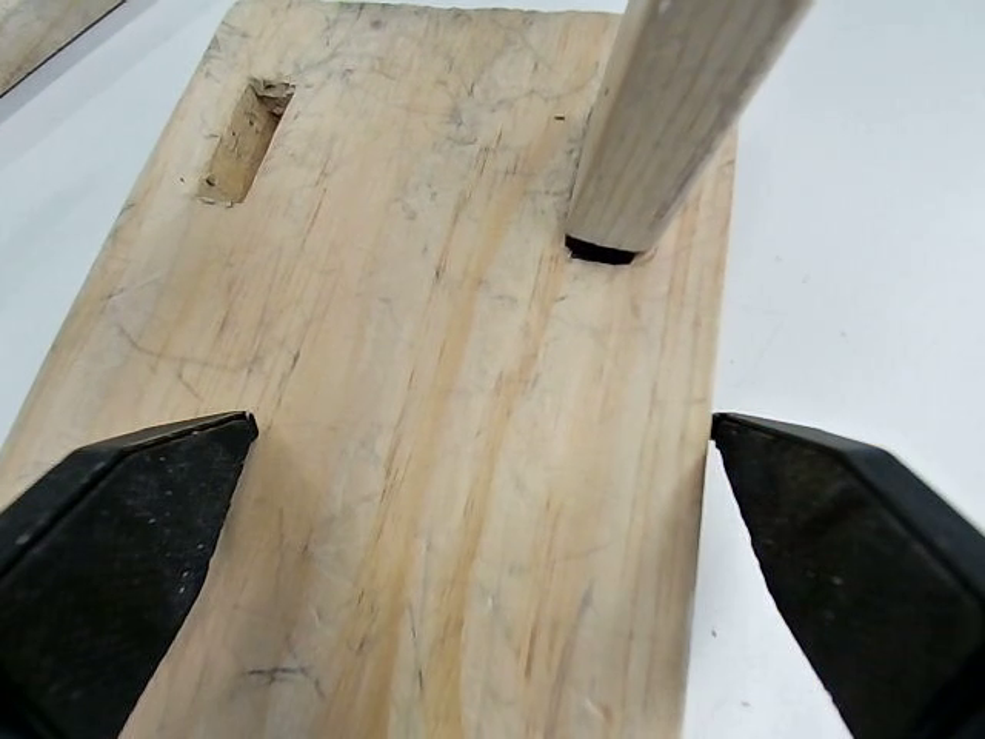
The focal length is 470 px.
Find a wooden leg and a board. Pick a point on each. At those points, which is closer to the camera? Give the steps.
Wooden leg: at (688, 60), depth ≈ 6.2 cm
Board: at (456, 555), depth ≈ 8.7 cm
Comparison: 6.2 < 8.7
Answer: wooden leg
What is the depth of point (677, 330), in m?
0.095
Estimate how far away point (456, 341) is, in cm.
9.9
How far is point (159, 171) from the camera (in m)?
0.119
